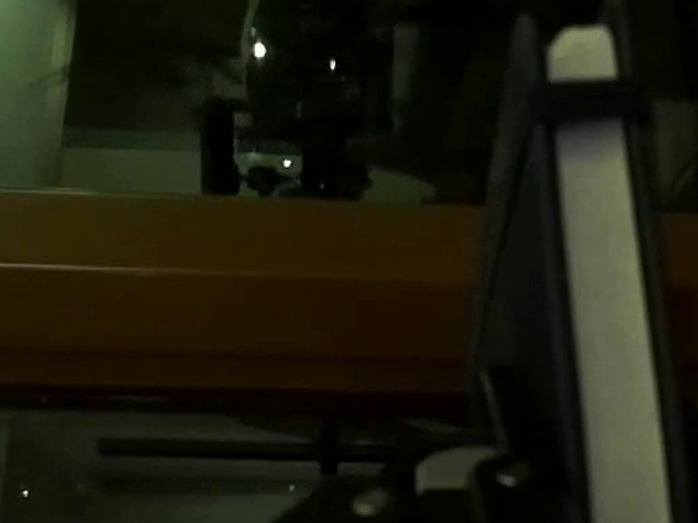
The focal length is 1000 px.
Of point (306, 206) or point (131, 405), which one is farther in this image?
point (131, 405)

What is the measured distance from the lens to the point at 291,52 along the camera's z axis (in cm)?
48.9

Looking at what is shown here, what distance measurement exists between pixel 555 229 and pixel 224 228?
205 mm

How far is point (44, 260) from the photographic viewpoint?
1.037 ft

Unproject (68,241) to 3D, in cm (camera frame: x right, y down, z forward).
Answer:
(-8.7, -0.6, 31.9)

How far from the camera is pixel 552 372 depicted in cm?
13.0

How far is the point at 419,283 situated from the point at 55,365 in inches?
6.52

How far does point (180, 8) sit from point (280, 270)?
17.9 cm

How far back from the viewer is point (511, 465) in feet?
0.42

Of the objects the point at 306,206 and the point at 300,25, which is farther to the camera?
the point at 300,25

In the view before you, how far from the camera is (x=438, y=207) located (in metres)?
0.33

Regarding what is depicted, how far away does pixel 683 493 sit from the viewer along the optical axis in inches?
4.59

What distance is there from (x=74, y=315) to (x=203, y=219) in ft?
0.23

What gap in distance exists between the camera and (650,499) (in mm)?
116

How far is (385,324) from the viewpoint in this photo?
0.36m

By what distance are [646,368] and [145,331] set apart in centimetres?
27.7

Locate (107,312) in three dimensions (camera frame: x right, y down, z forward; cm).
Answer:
(-8.4, 1.8, 35.6)

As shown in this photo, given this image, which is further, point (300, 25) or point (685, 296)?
point (300, 25)

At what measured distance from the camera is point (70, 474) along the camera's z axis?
3.73m

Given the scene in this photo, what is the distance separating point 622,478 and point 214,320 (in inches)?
10.20

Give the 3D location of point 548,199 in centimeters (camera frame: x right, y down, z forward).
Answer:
(2.6, -0.8, 13.2)
